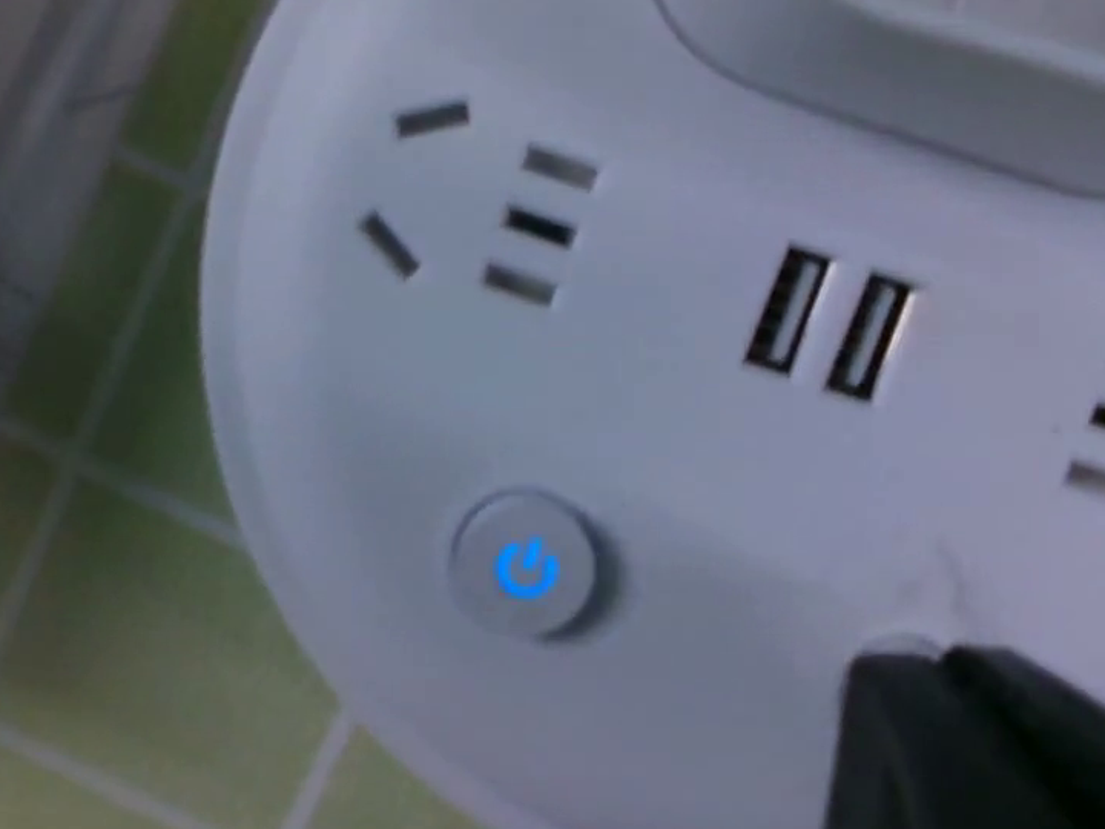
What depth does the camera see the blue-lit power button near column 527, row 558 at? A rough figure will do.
6 inches
